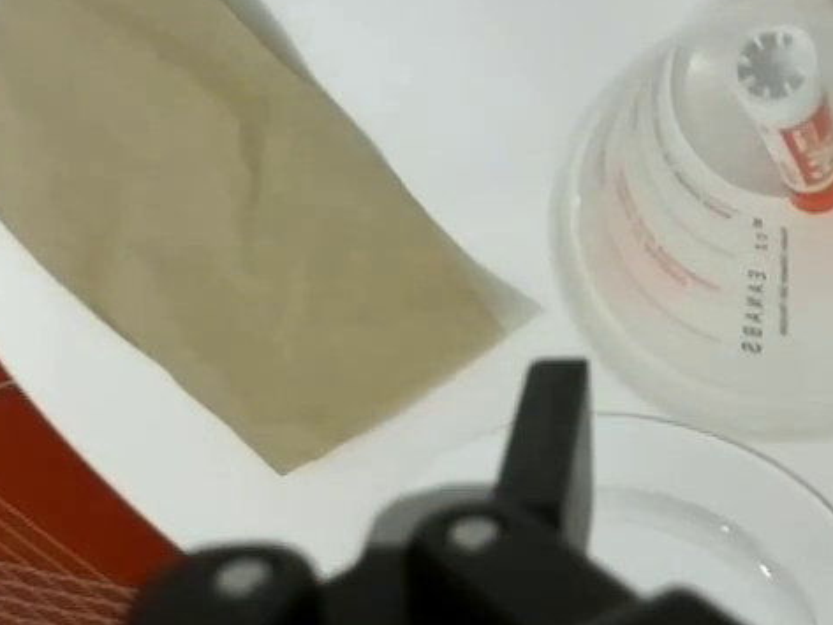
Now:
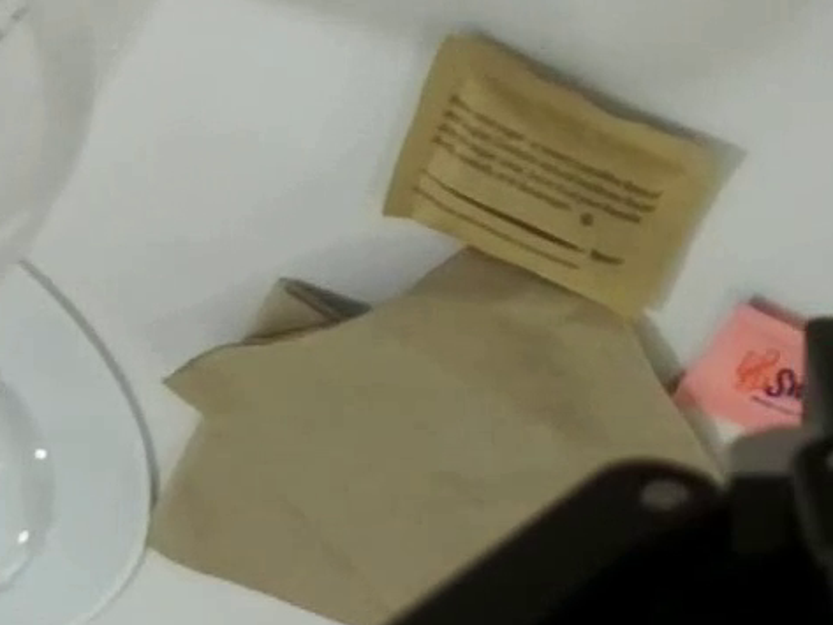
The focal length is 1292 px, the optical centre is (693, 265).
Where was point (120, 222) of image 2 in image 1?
out of view
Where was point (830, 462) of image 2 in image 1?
on the gripper
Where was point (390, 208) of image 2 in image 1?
out of view
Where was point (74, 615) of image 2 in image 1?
out of view
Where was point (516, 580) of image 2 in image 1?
on the gripper
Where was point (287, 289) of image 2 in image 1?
out of view
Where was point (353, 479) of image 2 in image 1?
out of view
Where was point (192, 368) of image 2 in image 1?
out of view
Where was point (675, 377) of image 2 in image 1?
out of view
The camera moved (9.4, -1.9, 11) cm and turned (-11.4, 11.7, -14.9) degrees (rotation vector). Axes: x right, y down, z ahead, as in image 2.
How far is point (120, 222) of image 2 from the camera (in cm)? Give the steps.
Same point in image 1: out of view, so can't triangulate
Estimated depth ≈ 28.8 cm
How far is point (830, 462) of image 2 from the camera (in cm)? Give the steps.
Same point in image 1: it moves with the camera, so can't triangulate
Estimated depth ≈ 12.8 cm
